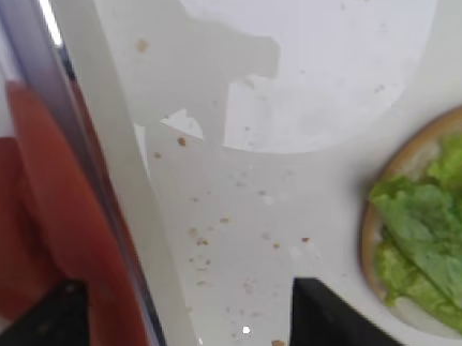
Aligning with the red tomato slice at x=70, y=214. Lateral correction? Vertical correction (centimetres)? Reply in plain English.
The sideways and vertical offset from the gripper's axis to the red tomato slice at x=70, y=214 is 2.6 centimetres to the left and 2.4 centimetres up.
Quick one: depth of the red tomato slice at x=70, y=214 (centimetres)? Reply in plain English.
The camera depth at the red tomato slice at x=70, y=214 is 11.4 centimetres.
